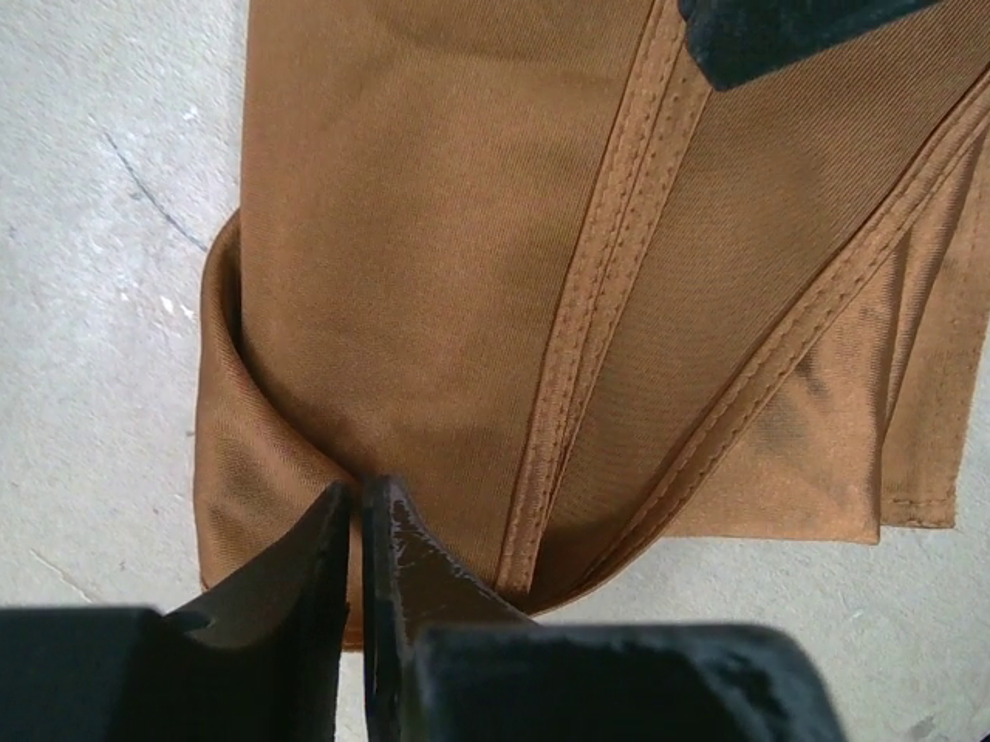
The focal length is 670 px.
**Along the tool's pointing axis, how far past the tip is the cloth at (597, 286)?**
3.0 centimetres.

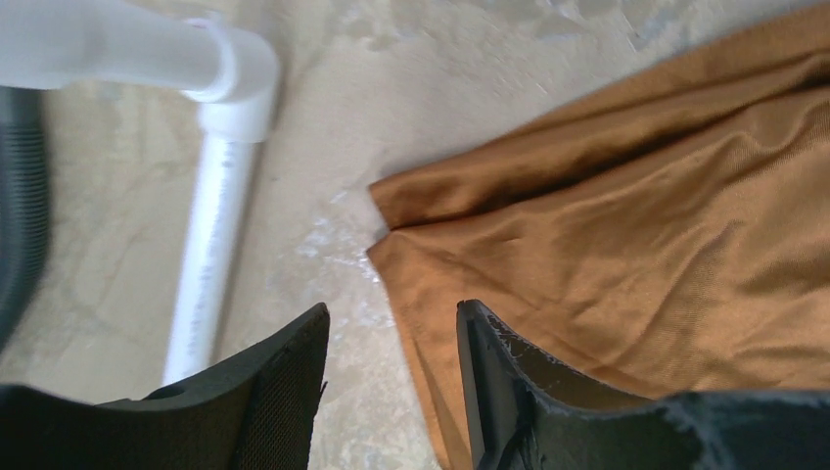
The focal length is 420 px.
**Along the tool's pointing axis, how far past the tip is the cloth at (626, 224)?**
5.5 centimetres.

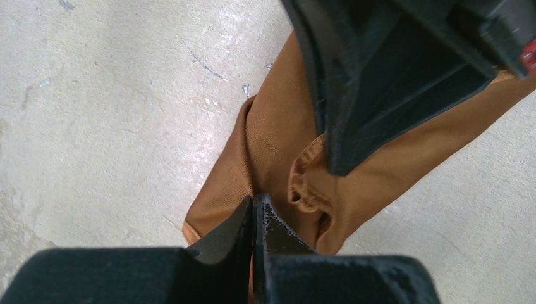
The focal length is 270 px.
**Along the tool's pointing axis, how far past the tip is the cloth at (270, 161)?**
2.1 centimetres.

